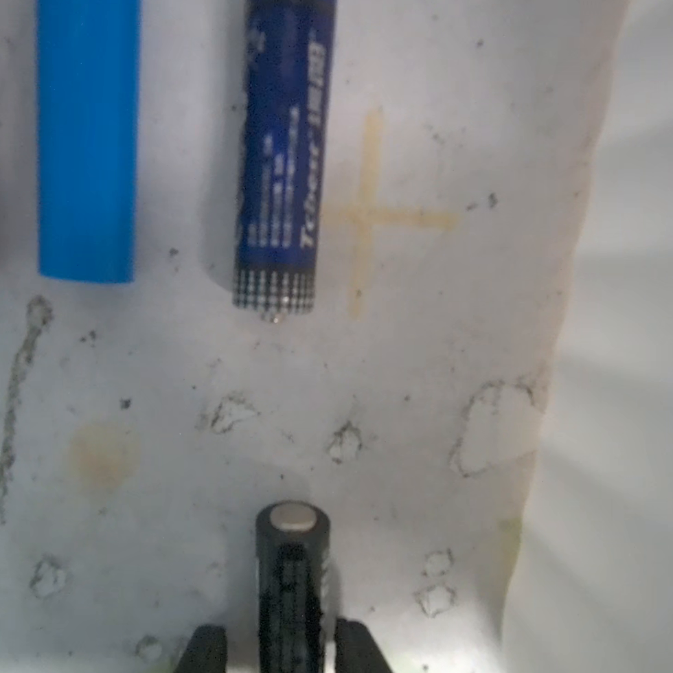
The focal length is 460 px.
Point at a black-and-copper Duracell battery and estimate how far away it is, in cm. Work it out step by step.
Pixel: (291, 523)
Opposite edges: (258, 626), (325, 626)
Span in pixels = 325 - 258 = 67 px
Real span ≈ 1.2 cm
Depth = focal length × real span / span in pixels = 460 × 1.2 / 67 = 8.2 cm
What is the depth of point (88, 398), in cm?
8.3
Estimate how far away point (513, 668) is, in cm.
9.7
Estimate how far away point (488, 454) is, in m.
0.09
